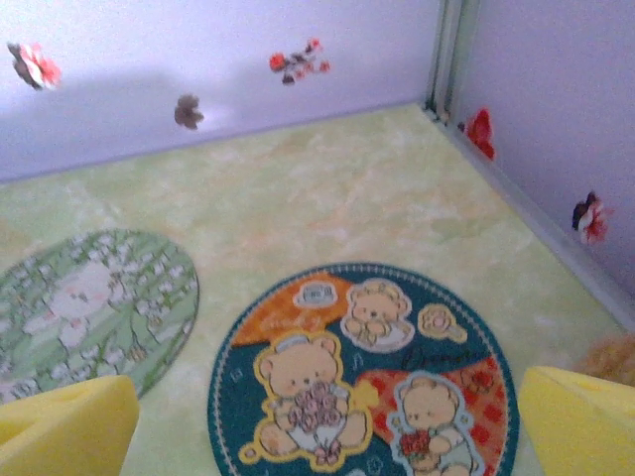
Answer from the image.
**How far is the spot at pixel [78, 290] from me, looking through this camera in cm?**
29.8 cm.

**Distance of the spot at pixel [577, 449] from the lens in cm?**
7.3 cm.

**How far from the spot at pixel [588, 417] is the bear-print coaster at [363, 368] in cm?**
17.7 cm.

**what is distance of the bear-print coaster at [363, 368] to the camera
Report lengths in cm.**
23.9 cm.

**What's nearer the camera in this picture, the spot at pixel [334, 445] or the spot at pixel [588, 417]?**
The spot at pixel [588, 417].

